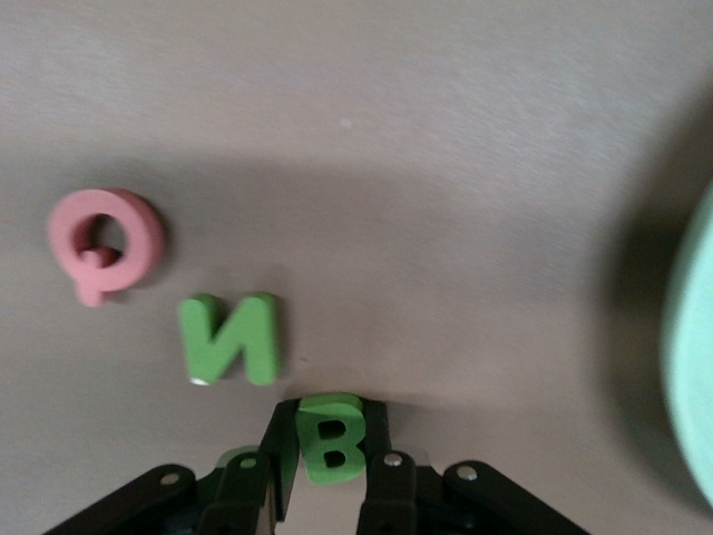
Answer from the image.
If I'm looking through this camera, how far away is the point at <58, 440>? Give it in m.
Somewhere near 0.162 m.
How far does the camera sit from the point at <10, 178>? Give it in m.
It's about 0.140 m away.
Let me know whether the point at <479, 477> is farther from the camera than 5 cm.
yes
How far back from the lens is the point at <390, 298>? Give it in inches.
It's 5.8 in away.
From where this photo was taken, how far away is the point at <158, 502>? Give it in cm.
10.0 cm.
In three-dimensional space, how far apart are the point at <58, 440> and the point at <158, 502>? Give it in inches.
~3.6 in
